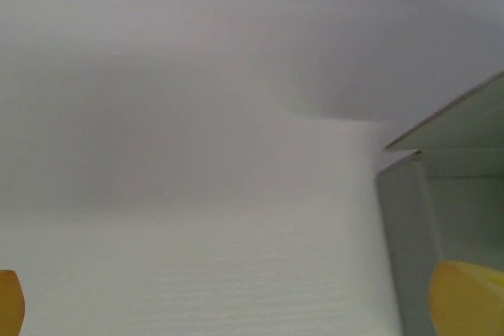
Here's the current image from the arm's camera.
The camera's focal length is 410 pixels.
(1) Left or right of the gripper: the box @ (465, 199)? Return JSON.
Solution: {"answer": "right"}
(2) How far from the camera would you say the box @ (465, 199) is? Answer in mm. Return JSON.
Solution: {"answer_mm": 274}
